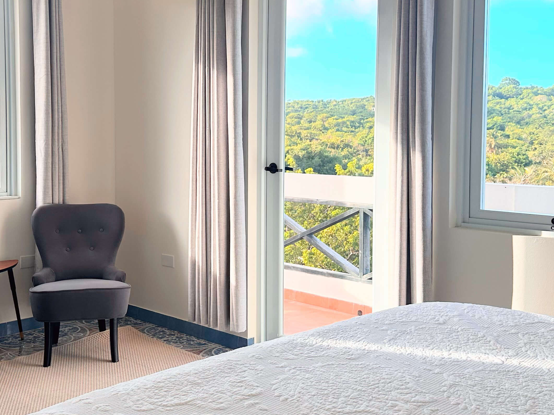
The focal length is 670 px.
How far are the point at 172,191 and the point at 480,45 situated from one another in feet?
7.23

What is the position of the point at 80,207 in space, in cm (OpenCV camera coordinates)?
(-127, 0, 423)

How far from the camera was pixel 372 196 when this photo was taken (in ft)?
11.8

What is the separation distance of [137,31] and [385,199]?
2.19 metres

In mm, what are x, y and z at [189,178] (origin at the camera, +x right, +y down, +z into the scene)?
(-570, -192, 4338)

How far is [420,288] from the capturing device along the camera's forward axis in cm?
315

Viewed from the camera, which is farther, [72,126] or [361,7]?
[72,126]

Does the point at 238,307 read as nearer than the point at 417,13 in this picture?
No

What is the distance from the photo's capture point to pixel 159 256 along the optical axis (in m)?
4.59

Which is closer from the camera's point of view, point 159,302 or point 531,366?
point 531,366

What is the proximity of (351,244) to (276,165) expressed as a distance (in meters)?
0.64

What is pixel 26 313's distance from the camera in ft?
14.3

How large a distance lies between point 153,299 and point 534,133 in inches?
107

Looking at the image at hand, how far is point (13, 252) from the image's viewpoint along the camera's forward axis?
4.25 meters

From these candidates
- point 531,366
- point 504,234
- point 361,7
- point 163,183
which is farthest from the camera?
point 163,183

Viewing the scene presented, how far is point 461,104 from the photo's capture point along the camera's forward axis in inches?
124

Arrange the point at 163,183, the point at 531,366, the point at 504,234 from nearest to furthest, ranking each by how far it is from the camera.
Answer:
the point at 531,366 < the point at 504,234 < the point at 163,183

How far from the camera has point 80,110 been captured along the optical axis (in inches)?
181

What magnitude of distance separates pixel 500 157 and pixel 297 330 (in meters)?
1.56

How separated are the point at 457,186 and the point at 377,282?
0.68 meters

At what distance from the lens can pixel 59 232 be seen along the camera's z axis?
4.13 m

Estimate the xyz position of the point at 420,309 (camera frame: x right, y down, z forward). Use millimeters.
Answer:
(459, 330, 2294)

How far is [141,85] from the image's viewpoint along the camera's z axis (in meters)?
4.58
